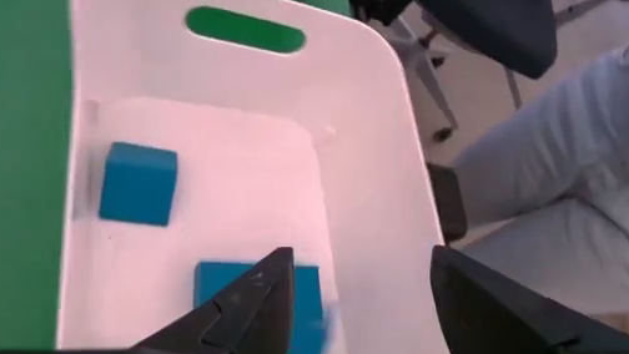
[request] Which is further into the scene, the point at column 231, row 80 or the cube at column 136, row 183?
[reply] The point at column 231, row 80.
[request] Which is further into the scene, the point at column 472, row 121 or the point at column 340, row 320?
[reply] The point at column 472, row 121.
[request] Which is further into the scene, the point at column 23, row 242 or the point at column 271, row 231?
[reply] The point at column 271, row 231.
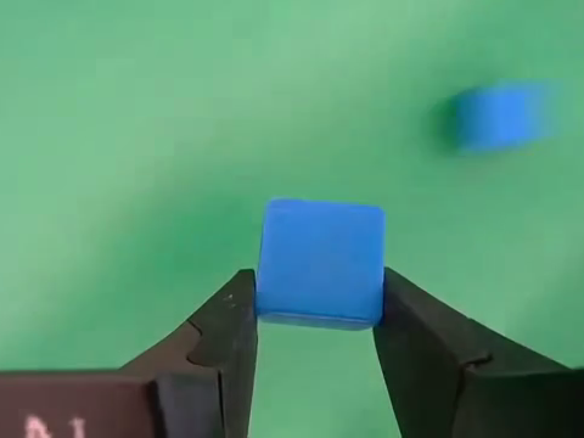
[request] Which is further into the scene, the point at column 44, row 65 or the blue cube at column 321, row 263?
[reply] The point at column 44, row 65.
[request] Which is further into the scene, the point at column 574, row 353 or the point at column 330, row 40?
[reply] The point at column 574, row 353.
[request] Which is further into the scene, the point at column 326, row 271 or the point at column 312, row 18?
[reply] The point at column 312, row 18.
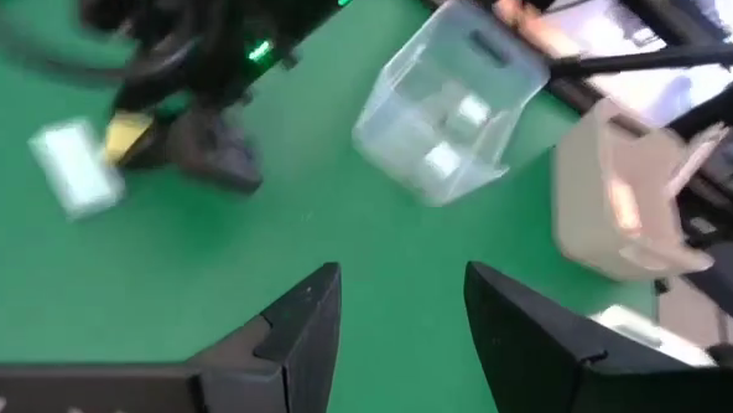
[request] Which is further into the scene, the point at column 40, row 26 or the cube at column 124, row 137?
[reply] The point at column 40, row 26.
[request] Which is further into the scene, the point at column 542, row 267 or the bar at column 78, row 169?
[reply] The point at column 542, row 267.
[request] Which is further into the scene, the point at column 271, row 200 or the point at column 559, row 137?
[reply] The point at column 559, row 137.
